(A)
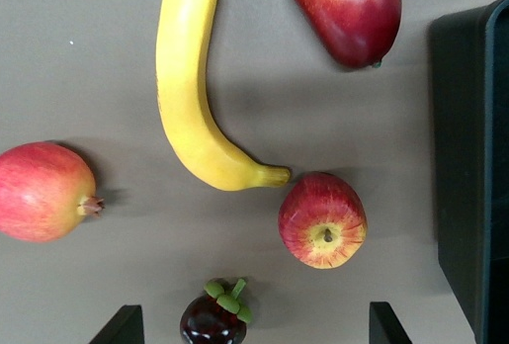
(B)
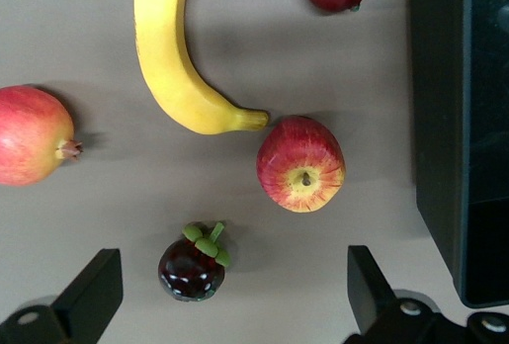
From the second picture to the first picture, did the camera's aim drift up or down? Up.
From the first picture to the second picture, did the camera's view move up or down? Down.
